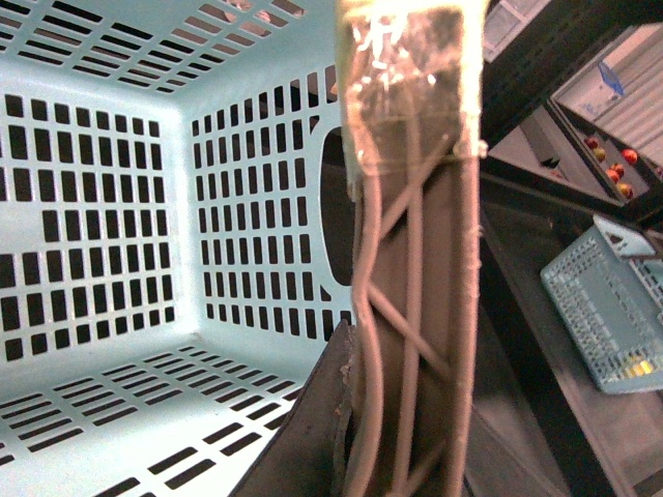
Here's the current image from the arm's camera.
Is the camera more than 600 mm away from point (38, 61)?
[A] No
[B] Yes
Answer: A
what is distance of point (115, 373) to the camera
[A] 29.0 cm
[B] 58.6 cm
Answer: A
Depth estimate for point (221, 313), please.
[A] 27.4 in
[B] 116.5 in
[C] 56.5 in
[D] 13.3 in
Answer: D
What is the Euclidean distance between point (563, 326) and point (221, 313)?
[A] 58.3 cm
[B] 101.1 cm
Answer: B
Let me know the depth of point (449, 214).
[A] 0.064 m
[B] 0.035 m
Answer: A
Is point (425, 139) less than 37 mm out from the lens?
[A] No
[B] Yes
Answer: A
